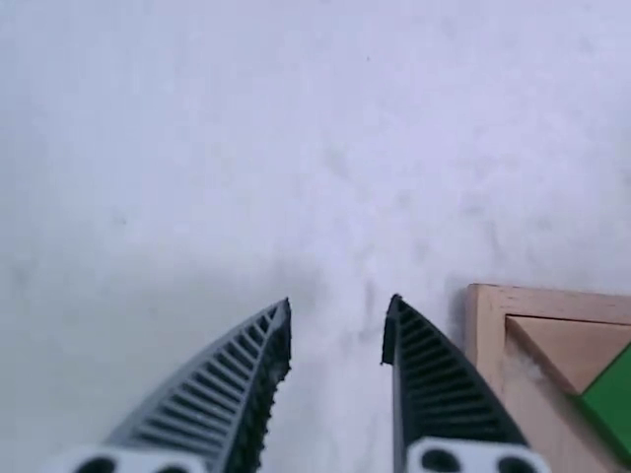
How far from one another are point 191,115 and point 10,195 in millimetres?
65

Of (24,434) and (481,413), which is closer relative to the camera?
(481,413)

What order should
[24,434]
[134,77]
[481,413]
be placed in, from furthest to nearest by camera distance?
[134,77] → [24,434] → [481,413]

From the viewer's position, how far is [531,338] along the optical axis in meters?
0.145

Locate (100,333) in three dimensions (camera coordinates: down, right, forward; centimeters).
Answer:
(3.1, -6.9, 14.3)

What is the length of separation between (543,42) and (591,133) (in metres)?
0.040

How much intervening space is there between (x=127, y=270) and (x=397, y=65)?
0.121m

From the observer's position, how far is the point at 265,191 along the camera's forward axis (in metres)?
0.155

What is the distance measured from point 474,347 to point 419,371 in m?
0.053

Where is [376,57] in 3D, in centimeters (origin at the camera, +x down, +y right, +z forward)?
(-6.8, 2.2, 16.7)

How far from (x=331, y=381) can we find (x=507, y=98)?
4.83 inches

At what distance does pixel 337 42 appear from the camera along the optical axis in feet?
0.548

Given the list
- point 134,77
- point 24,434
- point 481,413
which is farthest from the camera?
point 134,77

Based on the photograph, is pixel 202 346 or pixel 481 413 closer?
pixel 481 413

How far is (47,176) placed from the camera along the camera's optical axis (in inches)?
5.91

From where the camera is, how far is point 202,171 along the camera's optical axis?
6.09 inches

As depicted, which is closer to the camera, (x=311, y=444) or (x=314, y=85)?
(x=311, y=444)

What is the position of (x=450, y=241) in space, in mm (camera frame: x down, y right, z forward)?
(1, 47, 158)

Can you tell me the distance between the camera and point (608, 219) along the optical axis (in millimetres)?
164

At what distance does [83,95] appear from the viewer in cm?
15.6

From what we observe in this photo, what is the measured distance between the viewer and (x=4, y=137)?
0.496 feet

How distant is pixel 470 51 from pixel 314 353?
12.7 centimetres

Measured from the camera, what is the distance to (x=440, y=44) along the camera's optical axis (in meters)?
0.170
